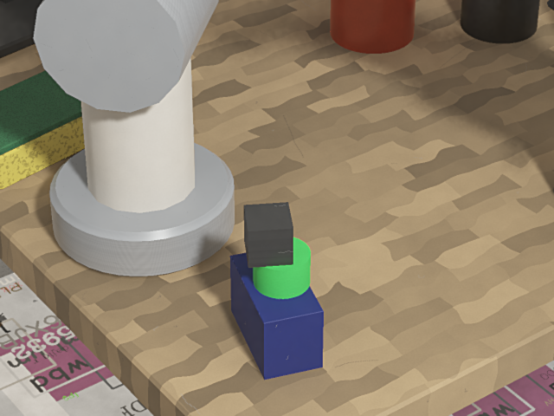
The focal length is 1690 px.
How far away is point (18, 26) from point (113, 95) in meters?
0.333

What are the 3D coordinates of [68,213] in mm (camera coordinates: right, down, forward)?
(-130, 4, 1055)

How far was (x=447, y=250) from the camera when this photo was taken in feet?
3.545

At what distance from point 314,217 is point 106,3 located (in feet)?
0.760

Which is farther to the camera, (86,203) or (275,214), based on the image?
(86,203)

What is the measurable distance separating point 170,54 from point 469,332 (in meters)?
0.245

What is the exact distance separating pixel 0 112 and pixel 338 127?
9.34 inches

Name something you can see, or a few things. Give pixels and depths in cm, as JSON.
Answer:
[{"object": "block", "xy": [276, 325], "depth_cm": 95.8}]

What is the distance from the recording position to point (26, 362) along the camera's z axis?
2.014 meters

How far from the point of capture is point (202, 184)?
108.0 cm

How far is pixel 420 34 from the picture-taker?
130.7 centimetres

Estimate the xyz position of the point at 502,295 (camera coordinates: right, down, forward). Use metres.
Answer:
(0.139, 0.054, 1.043)

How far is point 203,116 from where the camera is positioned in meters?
1.211

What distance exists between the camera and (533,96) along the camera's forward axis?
1233mm

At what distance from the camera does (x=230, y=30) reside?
1312mm

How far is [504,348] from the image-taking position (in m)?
1.002

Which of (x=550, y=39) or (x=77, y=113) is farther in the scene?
(x=550, y=39)
